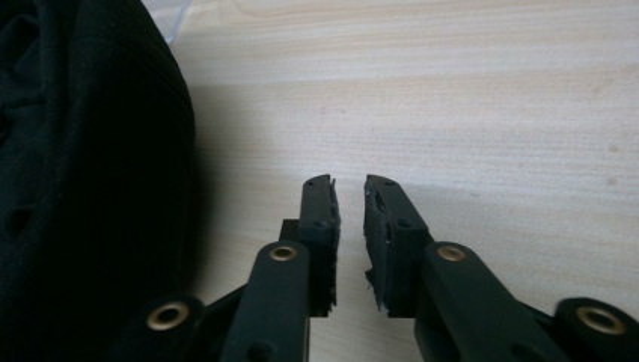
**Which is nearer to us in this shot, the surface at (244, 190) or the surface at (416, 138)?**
The surface at (416, 138)

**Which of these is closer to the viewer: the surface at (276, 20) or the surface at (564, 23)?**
The surface at (564, 23)

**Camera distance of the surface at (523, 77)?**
0.128m

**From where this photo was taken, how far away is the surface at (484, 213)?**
0.117m

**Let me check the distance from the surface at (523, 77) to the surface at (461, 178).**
0.048m

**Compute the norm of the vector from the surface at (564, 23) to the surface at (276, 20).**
0.142m

